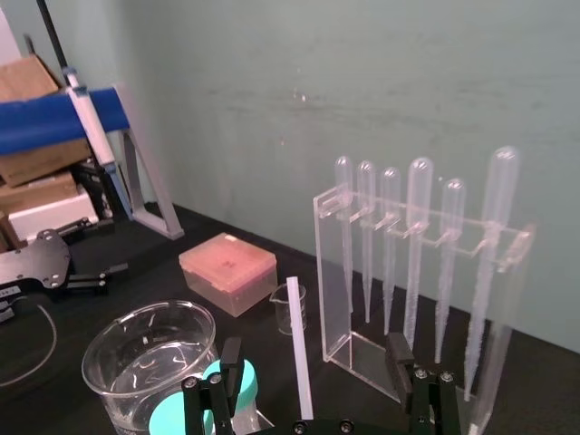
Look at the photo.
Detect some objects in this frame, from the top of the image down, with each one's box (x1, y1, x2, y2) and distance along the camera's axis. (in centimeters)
- cardboard box: [0, 55, 91, 187]; 143.1 cm
- white plastic strip: [66, 74, 115, 166]; 53.2 cm
- clear plastic pipette: [464, 147, 519, 401]; 20.3 cm
- clear plastic pipette: [334, 156, 353, 313]; 28.5 cm
- clear plastic pipette: [403, 158, 433, 350]; 22.7 cm
- clear plastic pipette: [357, 160, 375, 323]; 26.8 cm
- clear plastic pipette: [381, 168, 401, 335]; 25.1 cm
- cardboard box: [0, 172, 77, 214]; 148.8 cm
- clear plastic pipette: [435, 179, 466, 363]; 22.0 cm
- clear acrylic pipette rack: [314, 186, 535, 435]; 38.5 cm
- cardboard box: [9, 188, 99, 243]; 145.8 cm
- pink lidded plastic box: [179, 233, 277, 317]; 45.1 cm
- white plastic strip: [286, 276, 314, 420]; 22.1 cm
- small glass beaker: [269, 284, 306, 335]; 42.6 cm
- clear glass beaker: [82, 301, 217, 435]; 30.1 cm

